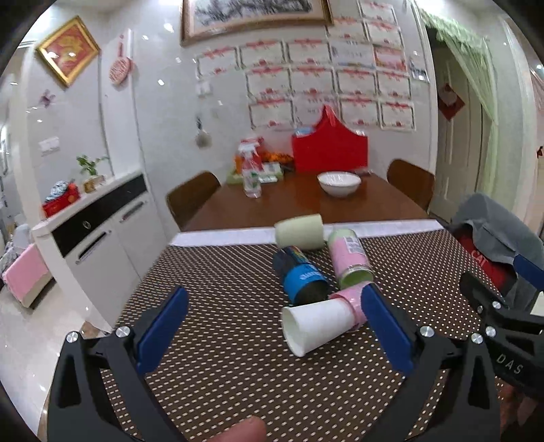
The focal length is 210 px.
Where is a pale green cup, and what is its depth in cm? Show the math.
Position in the image: (299, 233)
Edge pixels: (274, 236), (323, 231)
Size in pixels = √((323 - 274)² + (236 - 231)²) = 49 px
Actual size ≈ 10.5 cm
Distance = focal length × actual size / size in pixels = 210 × 10.5 / 49 = 45.0 cm
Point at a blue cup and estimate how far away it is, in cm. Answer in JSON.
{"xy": [301, 275], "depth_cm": 31.2}
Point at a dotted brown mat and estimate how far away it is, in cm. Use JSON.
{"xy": [238, 357], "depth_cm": 25.6}
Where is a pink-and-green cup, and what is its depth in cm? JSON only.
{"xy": [350, 258], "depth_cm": 32.9}
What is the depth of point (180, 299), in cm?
9.6
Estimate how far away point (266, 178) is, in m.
1.000
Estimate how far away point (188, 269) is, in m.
0.449
